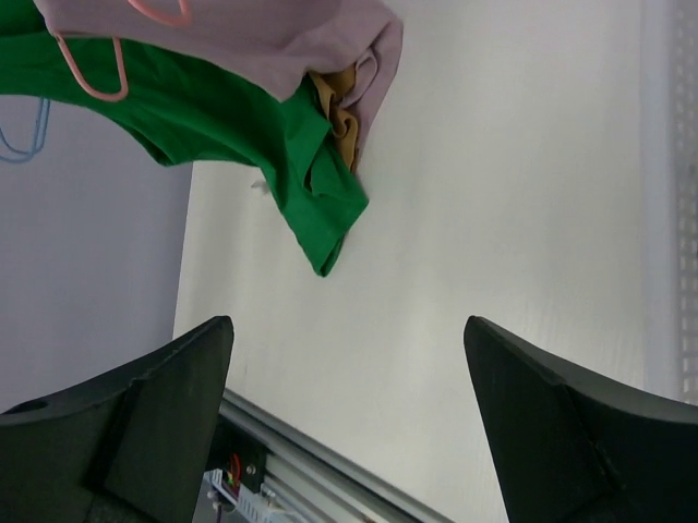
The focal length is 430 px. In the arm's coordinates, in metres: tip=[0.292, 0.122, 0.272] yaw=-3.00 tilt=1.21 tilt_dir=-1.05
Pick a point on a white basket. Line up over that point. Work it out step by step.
White basket: pixel (670, 21)
Going straight down, the gripper lands at: (585, 331)
Error right in the image ≈ 0.081 m
Error up in the image ≈ 0.215 m
Image right, in the arm's axes = (cos(yaw), sin(yaw)) = (cos(-3.00), sin(-3.00)) = (-0.990, -0.141)
Image up, in the arm's axes = (-sin(yaw), cos(yaw)) = (0.141, -0.990)
Move = error right * image right + error up * image up = 0.081 * (-0.990, -0.141) + 0.215 * (0.141, -0.990) = (-0.050, -0.224) m
New position = tip + move = (0.292, 0.122) + (-0.050, -0.224) = (0.242, -0.102) m
Distance to move = sqrt((-0.050)^2 + (-0.224)^2) = 0.230 m
Lined up before moving (within 0.02 m)? 0.230 >= 0.02, so no
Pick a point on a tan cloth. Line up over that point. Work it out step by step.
Tan cloth: pixel (333, 86)
Going straight down, the gripper lands at: (585, 331)
Error right in the image ≈ -0.241 m
Error up in the image ≈ 0.301 m
Image right, in the arm's axes = (cos(yaw), sin(yaw)) = (cos(-3.00), sin(-3.00)) = (-0.990, -0.141)
Image up, in the arm's axes = (-sin(yaw), cos(yaw)) = (0.141, -0.990)
Move = error right * image right + error up * image up = -0.241 * (-0.990, -0.141) + 0.301 * (0.141, -0.990) = (0.281, -0.264) m
New position = tip + move = (0.292, 0.122) + (0.281, -0.264) = (0.573, -0.142) m
Distance to move = sqrt(0.281^2 + (-0.264)^2) = 0.386 m
Lined up before moving (within 0.02 m)? 0.386 >= 0.02, so no
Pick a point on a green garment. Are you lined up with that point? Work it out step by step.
Green garment: pixel (190, 111)
Going straight down, the gripper lands at: (585, 331)
Error right in the image ≈ -0.321 m
Error up in the image ≈ 0.244 m
Image right, in the arm's axes = (cos(yaw), sin(yaw)) = (cos(-3.00), sin(-3.00)) = (-0.990, -0.141)
Image up, in the arm's axes = (-sin(yaw), cos(yaw)) = (0.141, -0.990)
Move = error right * image right + error up * image up = -0.321 * (-0.990, -0.141) + 0.244 * (0.141, -0.990) = (0.352, -0.196) m
New position = tip + move = (0.292, 0.122) + (0.352, -0.196) = (0.644, -0.074) m
Distance to move = sqrt(0.352^2 + (-0.196)^2) = 0.403 m
Lined up (within 0.02 m)? 0.403 >= 0.02, so no
